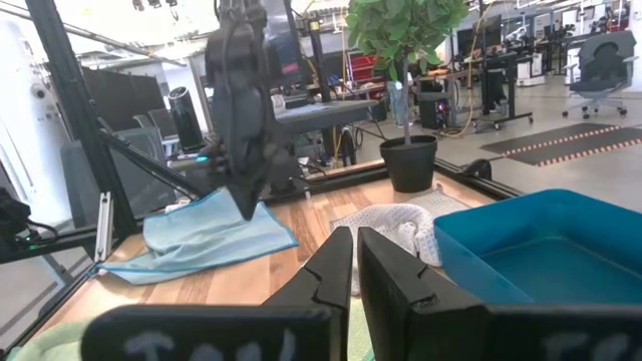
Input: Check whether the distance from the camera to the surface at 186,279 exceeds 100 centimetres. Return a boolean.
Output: False
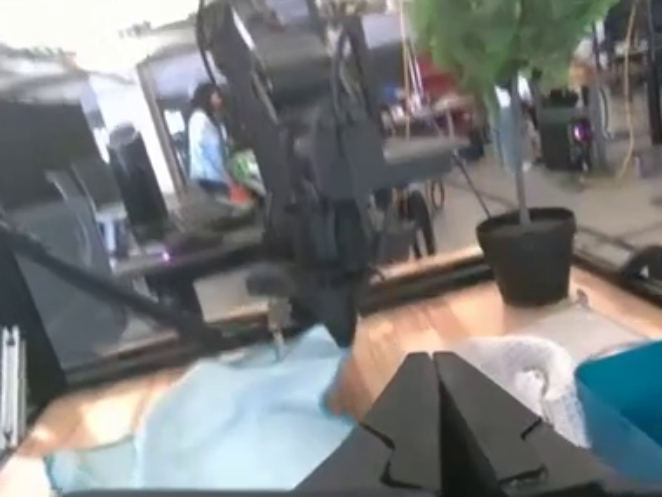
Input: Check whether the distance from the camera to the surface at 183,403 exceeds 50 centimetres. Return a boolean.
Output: True
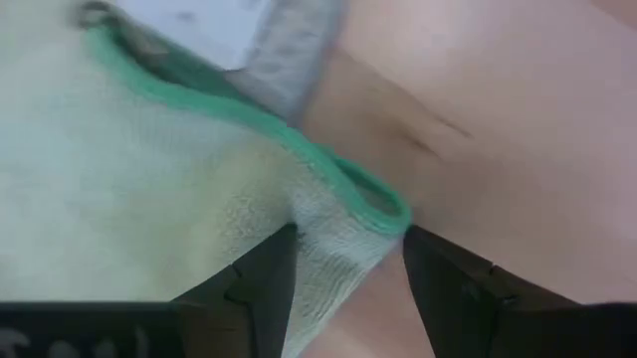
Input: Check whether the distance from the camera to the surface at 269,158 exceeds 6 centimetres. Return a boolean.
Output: True
